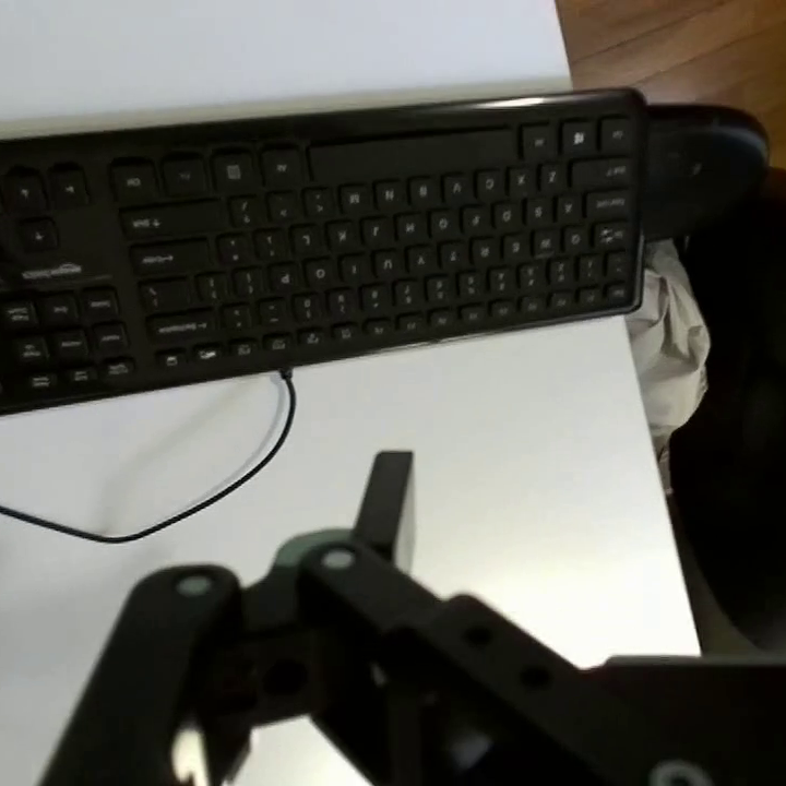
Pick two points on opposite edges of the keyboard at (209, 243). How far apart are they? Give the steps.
True span ≈ 13.4 cm
Endpoints: (199, 124), (222, 377)
Span in pixels = √((222 - 199)² + (377 - 124)²) = 254 px
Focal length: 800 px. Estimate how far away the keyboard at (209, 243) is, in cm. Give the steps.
Depth = focal length · true span / span in pixels = 800 · 13.4 / 254 = 42.2 cm
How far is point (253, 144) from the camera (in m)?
0.404
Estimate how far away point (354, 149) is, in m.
0.415
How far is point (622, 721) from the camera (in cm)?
7.6
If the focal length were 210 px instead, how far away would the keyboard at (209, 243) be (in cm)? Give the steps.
Depth = focal length · true span / span in pixels = 210 · 13.4 / 254 = 11.1 cm
